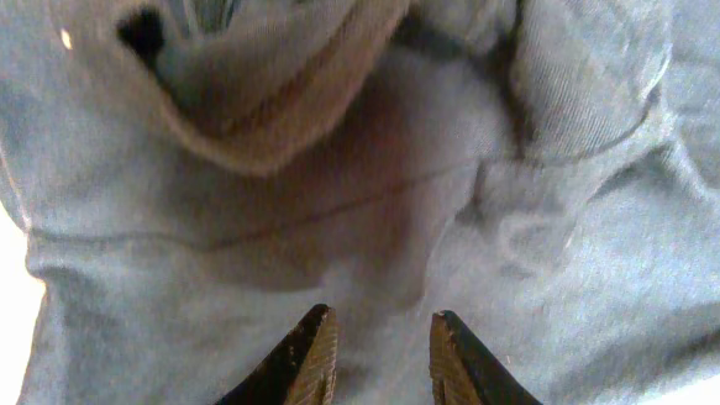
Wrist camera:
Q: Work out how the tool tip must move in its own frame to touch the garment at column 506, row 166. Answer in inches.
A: 1.5 inches to the right, then 0.9 inches up, then 1.7 inches forward.
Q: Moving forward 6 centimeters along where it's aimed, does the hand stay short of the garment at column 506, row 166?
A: Nope.
